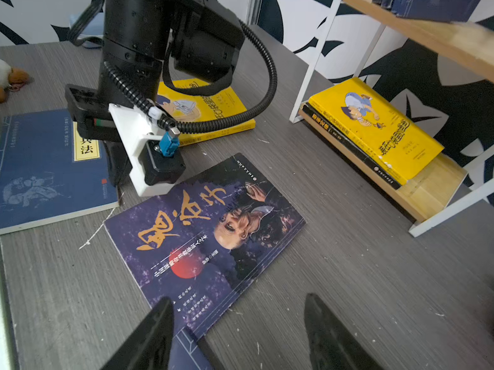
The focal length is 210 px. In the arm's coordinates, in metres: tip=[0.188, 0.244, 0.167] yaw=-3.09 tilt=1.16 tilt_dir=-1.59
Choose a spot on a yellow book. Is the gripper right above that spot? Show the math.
Yellow book: at (375, 129)
Going straight down, the gripper lands at: (214, 341)
Error right in the picture ≈ 0.259 m
Error up in the picture ≈ 0.285 m
Picture right, in the arm's axes = (cos(yaw), sin(yaw)) = (cos(-3.09), sin(-3.09)) = (-0.999, -0.052)
Picture up, in the arm's axes = (-sin(yaw), cos(yaw)) = (0.052, -0.999)
Move = error right × picture right + error up × picture up = 0.259 × (-0.999, -0.052) + 0.285 × (0.052, -0.999) = (-0.244, -0.298) m
Target = tip + move = (0.188, 0.244) + (-0.244, -0.298) = (-0.056, -0.054) m
Length of the move = √((-0.244)² + (-0.298)²) = 0.385 m
Lined up (within 0.02 m)? 0.385 ≥ 0.02, so no
